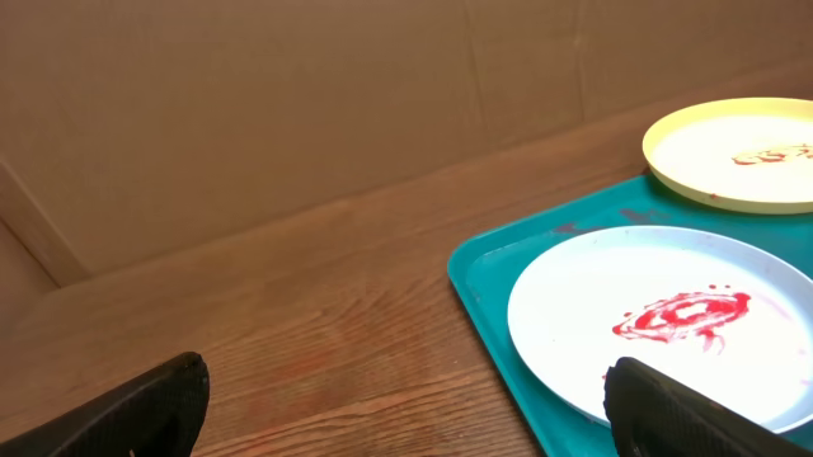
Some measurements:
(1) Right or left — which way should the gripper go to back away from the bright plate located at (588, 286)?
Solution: left
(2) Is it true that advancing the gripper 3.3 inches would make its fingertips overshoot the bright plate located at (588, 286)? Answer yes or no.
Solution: no
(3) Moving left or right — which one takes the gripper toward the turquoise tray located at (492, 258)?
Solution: right
